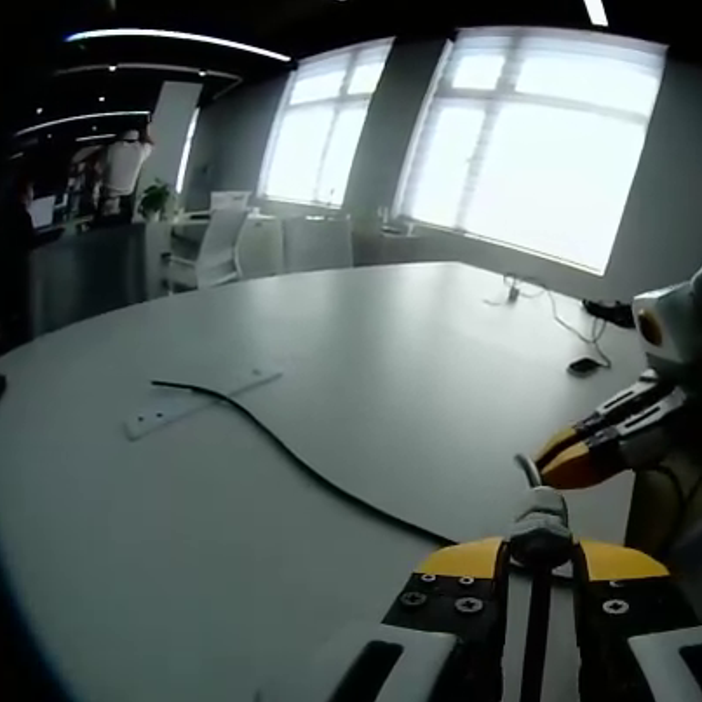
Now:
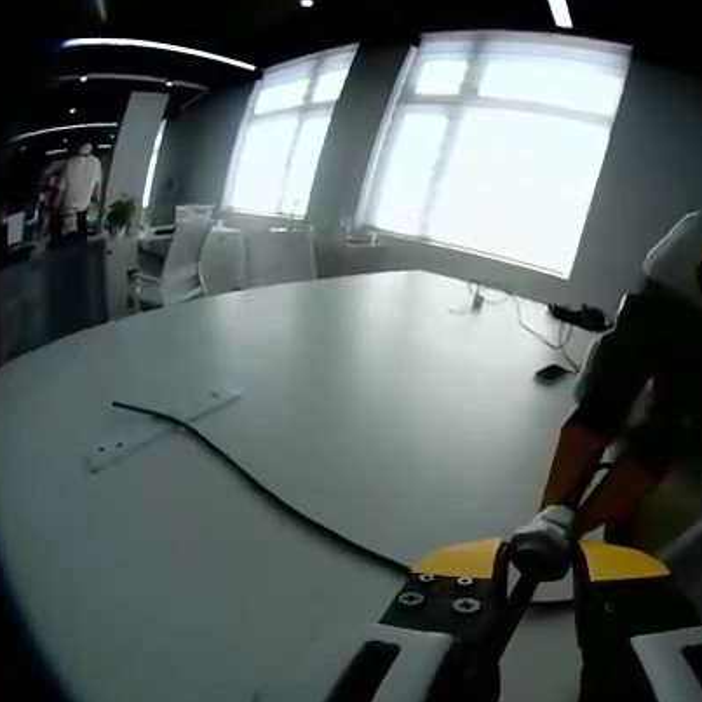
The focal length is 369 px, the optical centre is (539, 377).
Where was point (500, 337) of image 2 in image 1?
[535, 329]
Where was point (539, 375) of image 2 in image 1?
[572, 367]
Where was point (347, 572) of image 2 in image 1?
[380, 545]
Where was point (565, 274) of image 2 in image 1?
[600, 270]
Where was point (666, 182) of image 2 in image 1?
[701, 182]
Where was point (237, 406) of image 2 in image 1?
[278, 384]
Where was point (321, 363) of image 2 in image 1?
[359, 348]
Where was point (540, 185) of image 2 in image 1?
[577, 182]
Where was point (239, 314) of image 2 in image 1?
[276, 298]
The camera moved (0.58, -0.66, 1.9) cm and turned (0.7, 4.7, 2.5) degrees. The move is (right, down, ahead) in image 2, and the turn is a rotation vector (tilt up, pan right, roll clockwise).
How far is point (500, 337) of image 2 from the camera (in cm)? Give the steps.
Same point in image 1: (535, 329)
Lens distortion: small
Corrected for the turn = (535, 329) rotated by (-0.7, -4.7, -2.5) degrees = (503, 334)
Shift in x = 503 - 500 = 3 px, too small to triangulate
Estimated depth ~ 115.6 cm
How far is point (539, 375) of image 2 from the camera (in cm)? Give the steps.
Same point in image 1: (572, 367)
Lens distortion: small
Corrected for the turn = (572, 367) rotated by (-0.7, -4.7, -2.5) degrees = (541, 371)
Shift in y = 371 - 375 = -4 px, too small to triangulate
Estimated depth ~ 90.6 cm
